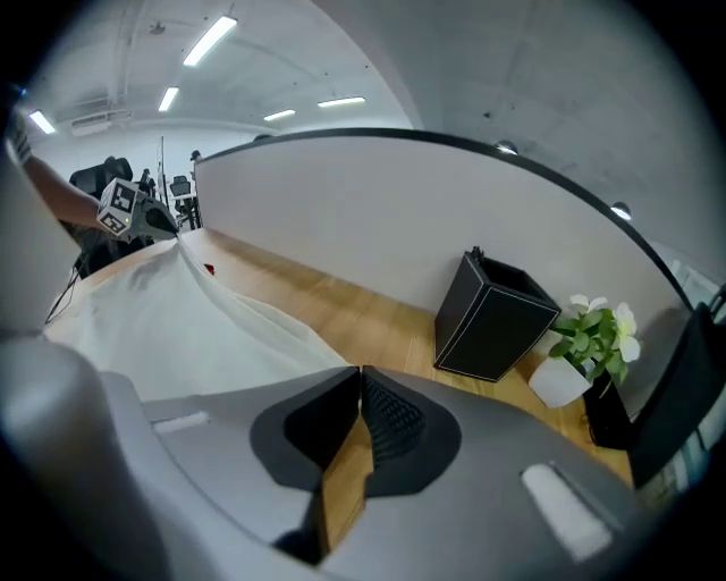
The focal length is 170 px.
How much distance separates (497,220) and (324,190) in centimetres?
24.9

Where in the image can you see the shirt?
[171, 328]

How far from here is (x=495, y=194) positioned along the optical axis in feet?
0.53

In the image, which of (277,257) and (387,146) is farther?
(277,257)

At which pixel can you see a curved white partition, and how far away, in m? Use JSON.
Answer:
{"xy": [340, 216], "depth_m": 0.260}

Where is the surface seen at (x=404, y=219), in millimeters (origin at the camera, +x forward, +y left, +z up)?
(222, -56, 87)

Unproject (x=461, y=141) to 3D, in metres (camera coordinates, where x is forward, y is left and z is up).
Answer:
(0.151, -0.116, 0.168)

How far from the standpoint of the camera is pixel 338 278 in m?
0.32

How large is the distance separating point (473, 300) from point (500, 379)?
5.33 inches

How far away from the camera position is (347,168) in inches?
8.72

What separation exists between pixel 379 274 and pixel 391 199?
4.57 inches

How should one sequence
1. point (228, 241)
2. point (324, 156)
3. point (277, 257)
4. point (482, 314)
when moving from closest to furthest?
point (482, 314) < point (324, 156) < point (277, 257) < point (228, 241)

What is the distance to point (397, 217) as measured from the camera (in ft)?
0.74

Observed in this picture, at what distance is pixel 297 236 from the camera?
31.7cm

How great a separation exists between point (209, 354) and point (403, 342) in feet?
0.78

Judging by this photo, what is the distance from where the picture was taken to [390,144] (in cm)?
18.5

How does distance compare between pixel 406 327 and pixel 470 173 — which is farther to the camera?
pixel 406 327

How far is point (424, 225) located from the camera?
0.21 m

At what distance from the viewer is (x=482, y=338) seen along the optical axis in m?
0.14
